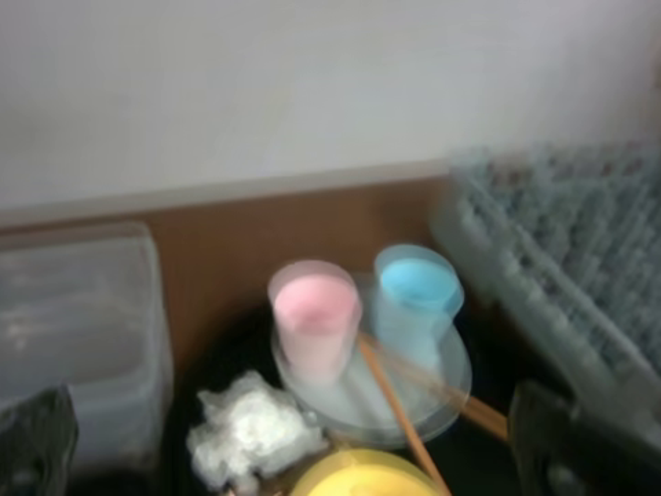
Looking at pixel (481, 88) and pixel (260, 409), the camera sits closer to pixel (260, 409).
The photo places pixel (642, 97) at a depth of 33.3 inches.
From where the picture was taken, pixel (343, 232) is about 24.8 inches away.
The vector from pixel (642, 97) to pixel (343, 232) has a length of 25.1 inches.
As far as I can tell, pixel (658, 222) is 24.7 inches from the camera.
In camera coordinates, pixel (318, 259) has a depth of 22.9 inches.
